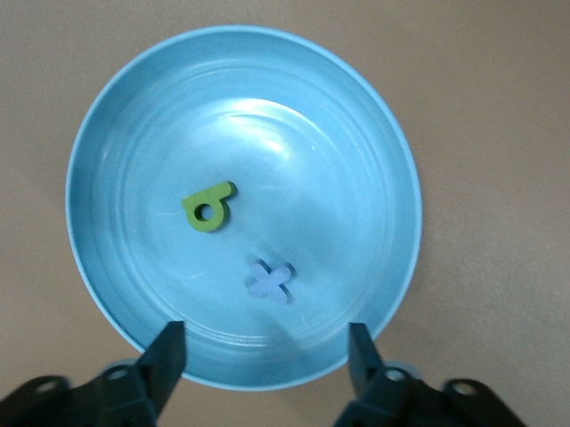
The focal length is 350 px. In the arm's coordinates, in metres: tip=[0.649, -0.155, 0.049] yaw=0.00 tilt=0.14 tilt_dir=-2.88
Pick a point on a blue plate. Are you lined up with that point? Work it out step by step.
Blue plate: at (392, 160)
Going straight down, the gripper lands at: (281, 309)
Offset right in the image ≈ 0.061 m
Offset up in the image ≈ 0.088 m
Image right, in the arm's axes = (cos(yaw), sin(yaw)) = (cos(0.00), sin(0.00)) = (1.000, 0.000)
Image up, in the arm's axes = (-sin(yaw), cos(yaw)) = (0.000, 1.000)
Move = offset right · image right + offset up · image up = 0.061 · (1.000, 0.000) + 0.088 · (0.000, 1.000) = (0.061, 0.088) m
New position = tip + move = (0.649, -0.155) + (0.061, 0.088) = (0.710, -0.067) m
Length of the move = √(0.061² + 0.088²) = 0.107 m
Lined up (within 0.02 m)? 0.107 ≥ 0.02, so no
